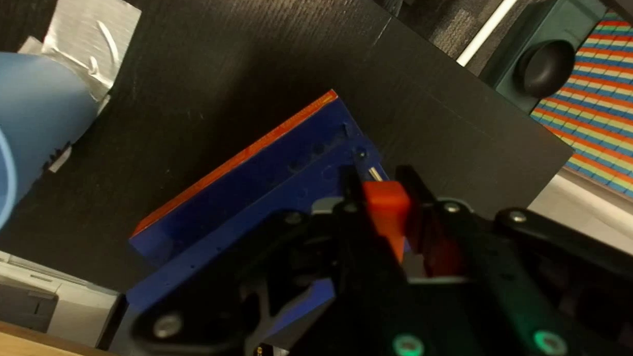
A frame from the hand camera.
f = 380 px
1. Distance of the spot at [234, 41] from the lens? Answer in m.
0.296 m
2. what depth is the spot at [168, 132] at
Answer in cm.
31.2 cm
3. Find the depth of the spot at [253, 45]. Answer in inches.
11.8 in
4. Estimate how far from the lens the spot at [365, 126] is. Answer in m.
0.341 m
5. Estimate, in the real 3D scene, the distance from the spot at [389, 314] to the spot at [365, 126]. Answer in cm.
27.8 cm
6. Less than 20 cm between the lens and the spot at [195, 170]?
No
